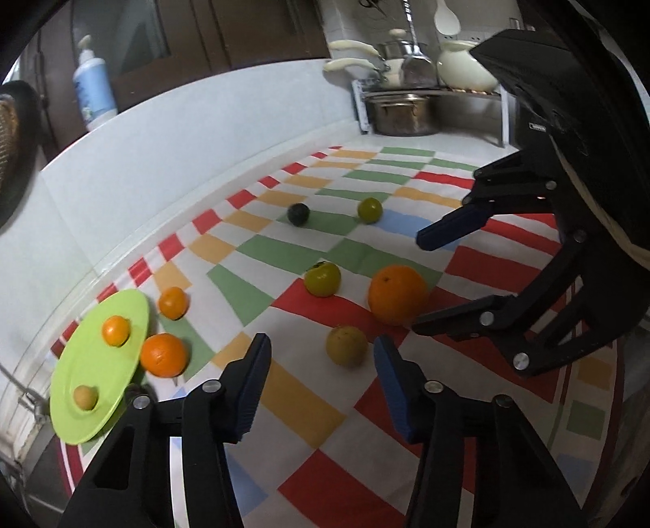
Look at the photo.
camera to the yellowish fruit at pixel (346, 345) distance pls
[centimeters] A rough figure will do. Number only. 14
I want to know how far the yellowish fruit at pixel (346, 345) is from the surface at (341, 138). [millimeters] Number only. 583
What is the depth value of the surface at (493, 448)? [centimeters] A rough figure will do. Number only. 5
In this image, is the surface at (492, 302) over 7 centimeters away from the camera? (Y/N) Y
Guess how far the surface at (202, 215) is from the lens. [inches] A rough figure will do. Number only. 15
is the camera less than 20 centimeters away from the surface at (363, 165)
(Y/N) N
